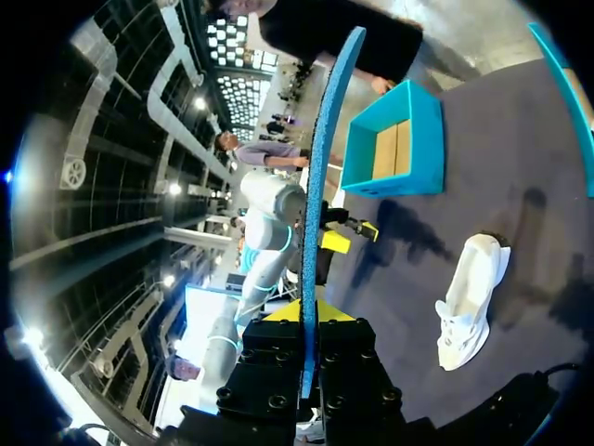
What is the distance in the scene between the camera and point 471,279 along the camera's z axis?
11.14 inches

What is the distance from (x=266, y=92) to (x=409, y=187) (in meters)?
7.972

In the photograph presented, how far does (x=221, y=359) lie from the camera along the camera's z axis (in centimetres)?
43.6

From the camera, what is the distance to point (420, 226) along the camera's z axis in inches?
19.14

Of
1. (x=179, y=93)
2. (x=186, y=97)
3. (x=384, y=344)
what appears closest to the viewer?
(x=384, y=344)

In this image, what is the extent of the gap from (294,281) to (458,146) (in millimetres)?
1693

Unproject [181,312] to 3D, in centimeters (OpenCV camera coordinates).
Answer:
(-513.9, 335.7, 605.1)

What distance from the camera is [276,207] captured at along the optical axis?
1.366 ft

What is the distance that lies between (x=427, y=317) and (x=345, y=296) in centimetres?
44.8

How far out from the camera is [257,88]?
236.56 inches

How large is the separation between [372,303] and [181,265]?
7.860m

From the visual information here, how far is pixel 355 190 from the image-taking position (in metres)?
0.685

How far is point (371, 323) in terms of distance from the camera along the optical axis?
0.607 metres

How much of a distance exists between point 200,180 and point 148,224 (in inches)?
111.96

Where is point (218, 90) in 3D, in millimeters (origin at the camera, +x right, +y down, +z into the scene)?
(-3709, -5596, 5826)

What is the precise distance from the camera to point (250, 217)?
20.24 inches

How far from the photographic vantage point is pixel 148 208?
4.776 meters

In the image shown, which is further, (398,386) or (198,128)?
(198,128)

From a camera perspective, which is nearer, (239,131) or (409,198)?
(409,198)

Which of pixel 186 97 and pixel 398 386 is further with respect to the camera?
pixel 186 97

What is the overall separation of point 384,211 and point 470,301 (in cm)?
43.8

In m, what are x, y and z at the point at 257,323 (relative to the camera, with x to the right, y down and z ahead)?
(-0.025, 0.046, 0.084)

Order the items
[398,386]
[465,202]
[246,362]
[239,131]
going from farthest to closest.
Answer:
1. [239,131]
2. [398,386]
3. [465,202]
4. [246,362]
